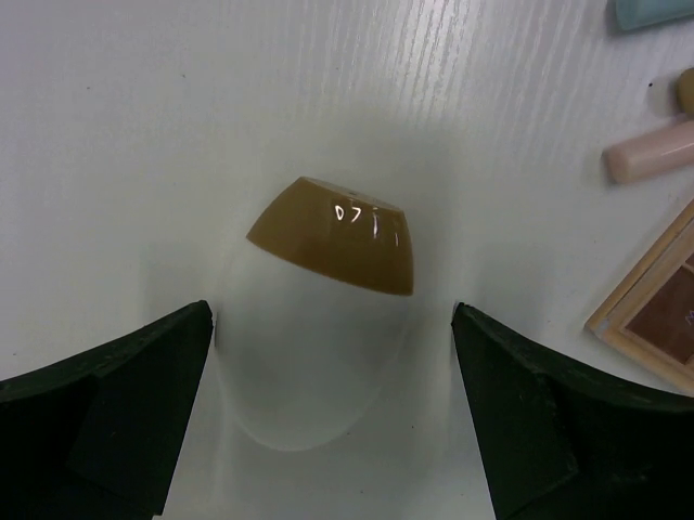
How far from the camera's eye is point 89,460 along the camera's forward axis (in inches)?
3.24

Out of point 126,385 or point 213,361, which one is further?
point 213,361

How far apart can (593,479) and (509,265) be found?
85 millimetres

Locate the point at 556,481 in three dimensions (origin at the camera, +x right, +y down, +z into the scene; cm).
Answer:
(3.8, 4.0, 7.7)

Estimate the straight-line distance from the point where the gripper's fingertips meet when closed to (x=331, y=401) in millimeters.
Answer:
32

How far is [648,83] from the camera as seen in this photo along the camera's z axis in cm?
12.4

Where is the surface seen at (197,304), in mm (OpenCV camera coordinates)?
(-52, 15, 144)

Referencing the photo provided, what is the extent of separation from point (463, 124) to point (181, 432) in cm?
12.7

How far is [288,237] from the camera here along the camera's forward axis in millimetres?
128

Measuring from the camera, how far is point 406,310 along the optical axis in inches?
5.89

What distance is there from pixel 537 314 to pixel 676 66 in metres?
0.084

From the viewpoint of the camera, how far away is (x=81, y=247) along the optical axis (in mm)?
157

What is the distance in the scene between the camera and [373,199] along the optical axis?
13.5 centimetres

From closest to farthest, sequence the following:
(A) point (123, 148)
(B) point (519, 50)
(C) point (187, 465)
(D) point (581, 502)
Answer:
1. (D) point (581, 502)
2. (B) point (519, 50)
3. (A) point (123, 148)
4. (C) point (187, 465)

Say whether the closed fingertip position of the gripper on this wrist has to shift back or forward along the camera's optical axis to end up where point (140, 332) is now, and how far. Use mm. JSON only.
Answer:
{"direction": "back", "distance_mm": 35}

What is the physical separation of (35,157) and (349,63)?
0.381 ft

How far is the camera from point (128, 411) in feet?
0.315

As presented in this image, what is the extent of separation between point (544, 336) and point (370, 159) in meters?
0.086

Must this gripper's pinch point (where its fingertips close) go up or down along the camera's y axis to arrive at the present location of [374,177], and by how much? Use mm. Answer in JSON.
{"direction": "up", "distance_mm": 46}

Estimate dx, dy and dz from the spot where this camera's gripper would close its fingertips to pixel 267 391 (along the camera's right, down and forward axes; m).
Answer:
(-0.023, 0.028, 0.002)

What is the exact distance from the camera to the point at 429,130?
0.438 ft

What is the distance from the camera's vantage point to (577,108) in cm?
12.7

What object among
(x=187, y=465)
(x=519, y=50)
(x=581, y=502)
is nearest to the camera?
(x=581, y=502)

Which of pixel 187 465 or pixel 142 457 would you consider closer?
pixel 142 457

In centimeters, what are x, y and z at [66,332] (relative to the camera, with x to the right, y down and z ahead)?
(-11.4, 2.9, 16.8)

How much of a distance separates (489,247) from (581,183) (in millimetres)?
34

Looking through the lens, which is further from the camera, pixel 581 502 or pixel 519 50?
pixel 519 50
